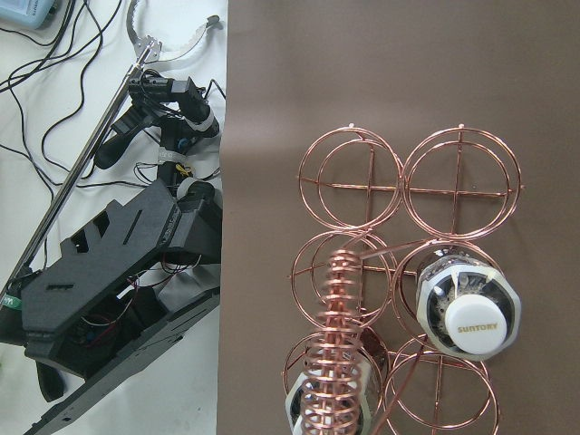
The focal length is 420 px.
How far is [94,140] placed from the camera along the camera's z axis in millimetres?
677

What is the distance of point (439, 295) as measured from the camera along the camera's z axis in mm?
256

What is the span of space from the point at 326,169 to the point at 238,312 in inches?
7.91

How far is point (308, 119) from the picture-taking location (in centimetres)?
48.3

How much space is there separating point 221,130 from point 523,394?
0.504 m

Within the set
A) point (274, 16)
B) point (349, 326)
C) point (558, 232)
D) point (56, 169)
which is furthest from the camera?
point (56, 169)

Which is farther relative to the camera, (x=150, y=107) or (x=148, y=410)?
(x=148, y=410)

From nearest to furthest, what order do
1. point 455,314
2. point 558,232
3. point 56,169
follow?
1. point 455,314
2. point 558,232
3. point 56,169

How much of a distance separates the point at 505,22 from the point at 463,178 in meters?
0.158

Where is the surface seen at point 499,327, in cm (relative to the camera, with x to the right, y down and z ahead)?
(11.1, 5.7, 22.3)

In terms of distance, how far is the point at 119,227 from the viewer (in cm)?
55.3

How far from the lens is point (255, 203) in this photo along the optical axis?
19.90 inches

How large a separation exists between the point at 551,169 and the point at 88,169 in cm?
67.8

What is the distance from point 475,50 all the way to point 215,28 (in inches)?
15.38

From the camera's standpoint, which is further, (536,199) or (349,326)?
(536,199)

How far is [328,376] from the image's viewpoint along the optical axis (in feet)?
0.845

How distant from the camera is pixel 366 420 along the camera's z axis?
27.9 cm

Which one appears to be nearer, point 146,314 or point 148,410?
point 146,314

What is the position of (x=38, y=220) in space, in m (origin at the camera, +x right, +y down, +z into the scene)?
(-0.460, 0.001, 0.768)

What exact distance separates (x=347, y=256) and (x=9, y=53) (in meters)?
0.838

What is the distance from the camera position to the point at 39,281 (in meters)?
0.565

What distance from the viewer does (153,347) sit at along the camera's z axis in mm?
565

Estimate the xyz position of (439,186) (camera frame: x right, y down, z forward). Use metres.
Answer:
(0.154, -0.035, 0.436)
